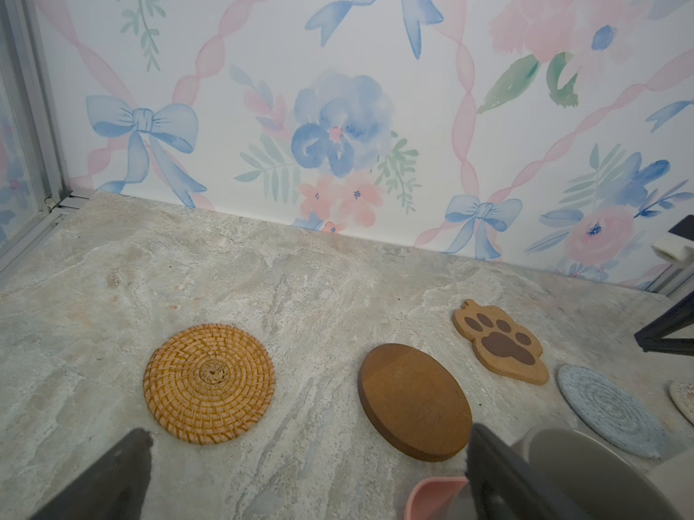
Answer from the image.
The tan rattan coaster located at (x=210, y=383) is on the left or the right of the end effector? Pretty sure it's left.
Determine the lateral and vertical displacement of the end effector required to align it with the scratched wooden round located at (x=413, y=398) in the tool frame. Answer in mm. Move 105 mm right and 145 mm down.
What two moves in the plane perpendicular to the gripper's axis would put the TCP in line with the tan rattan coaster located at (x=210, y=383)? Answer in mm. You'd move 76 mm left and 111 mm down.
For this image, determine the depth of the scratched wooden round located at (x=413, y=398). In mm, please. I'd estimate 289 mm.
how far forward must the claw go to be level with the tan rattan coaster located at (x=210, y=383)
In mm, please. Looks like 132 mm.
